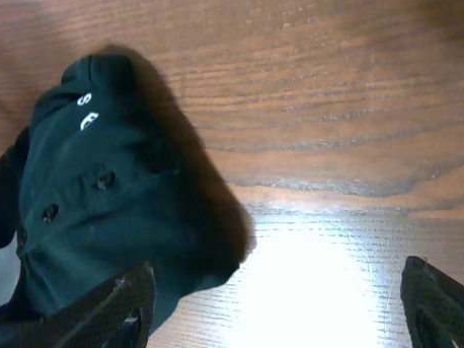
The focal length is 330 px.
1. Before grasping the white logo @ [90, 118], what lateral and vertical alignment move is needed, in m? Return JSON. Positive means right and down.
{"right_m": -0.135, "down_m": -0.003}
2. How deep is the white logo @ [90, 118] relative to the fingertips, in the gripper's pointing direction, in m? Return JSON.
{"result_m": 0.157}
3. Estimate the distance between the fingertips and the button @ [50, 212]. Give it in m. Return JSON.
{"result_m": 0.218}
